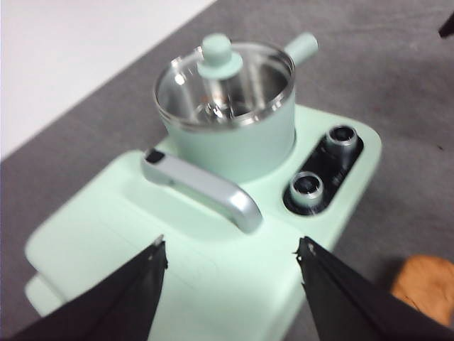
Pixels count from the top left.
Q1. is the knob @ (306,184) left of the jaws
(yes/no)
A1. no

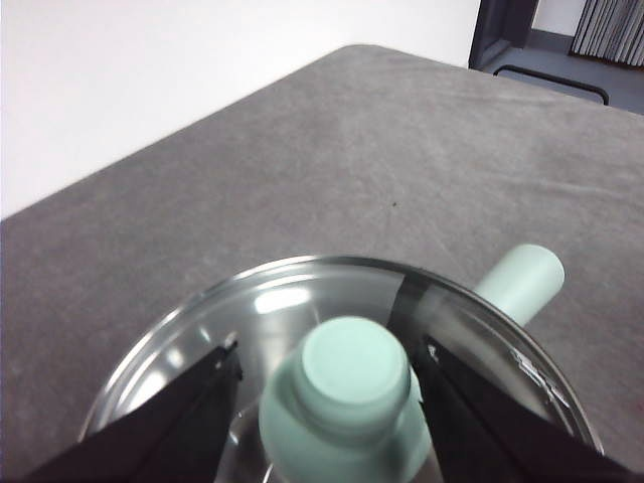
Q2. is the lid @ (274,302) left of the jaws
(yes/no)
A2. yes

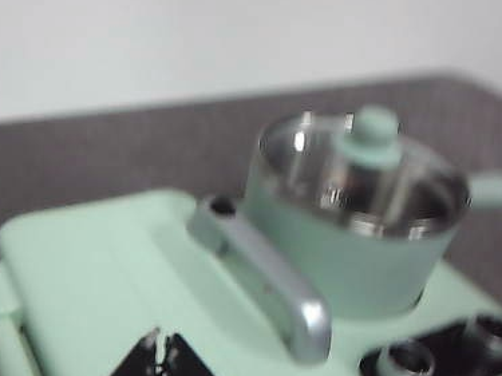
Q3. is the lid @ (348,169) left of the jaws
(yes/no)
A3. no

